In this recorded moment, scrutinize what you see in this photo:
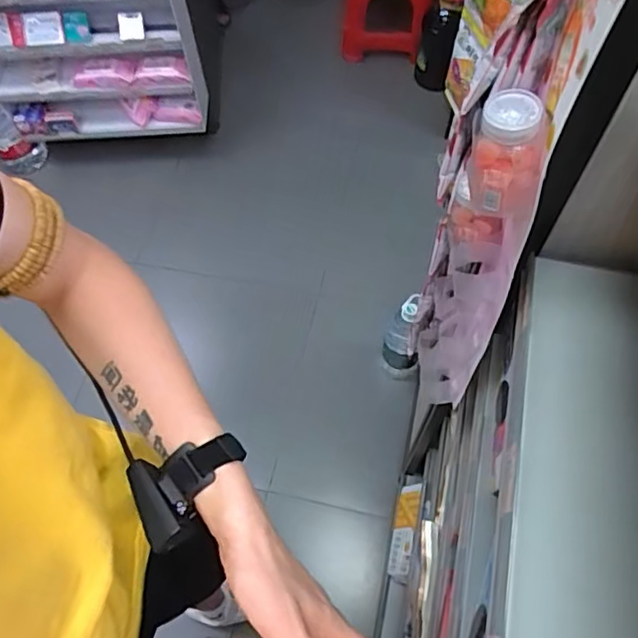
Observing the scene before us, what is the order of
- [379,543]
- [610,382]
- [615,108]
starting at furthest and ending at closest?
[379,543] > [610,382] > [615,108]

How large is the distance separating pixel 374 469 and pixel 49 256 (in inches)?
50.43

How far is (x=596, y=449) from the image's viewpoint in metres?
0.581

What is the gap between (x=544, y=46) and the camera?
0.431 meters

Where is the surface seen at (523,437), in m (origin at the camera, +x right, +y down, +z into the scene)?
(0.215, 0.125, 0.615)

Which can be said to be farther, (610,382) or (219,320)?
(219,320)

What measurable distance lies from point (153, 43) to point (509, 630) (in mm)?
1553

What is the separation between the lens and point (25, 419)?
0.356m

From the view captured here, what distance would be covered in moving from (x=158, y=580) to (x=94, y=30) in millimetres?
1430

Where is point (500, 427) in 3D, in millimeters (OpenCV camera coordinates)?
(198, 118, 640)

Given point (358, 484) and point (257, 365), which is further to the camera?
point (257, 365)

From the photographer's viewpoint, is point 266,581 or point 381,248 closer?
point 266,581

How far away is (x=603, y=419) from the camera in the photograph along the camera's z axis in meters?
0.577

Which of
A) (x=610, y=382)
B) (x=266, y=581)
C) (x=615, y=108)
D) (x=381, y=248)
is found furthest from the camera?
(x=381, y=248)

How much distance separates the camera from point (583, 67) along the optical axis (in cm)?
35.7

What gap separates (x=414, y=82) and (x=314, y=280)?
2.708 feet

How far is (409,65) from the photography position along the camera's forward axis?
206.7 centimetres

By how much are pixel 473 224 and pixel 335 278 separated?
129.3cm

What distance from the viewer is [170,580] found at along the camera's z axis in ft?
2.187

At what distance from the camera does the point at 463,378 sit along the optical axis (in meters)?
0.739

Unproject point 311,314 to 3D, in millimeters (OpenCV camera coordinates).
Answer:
(-24, -14, 1826)

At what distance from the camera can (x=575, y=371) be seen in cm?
58.5

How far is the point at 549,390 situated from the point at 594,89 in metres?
0.299
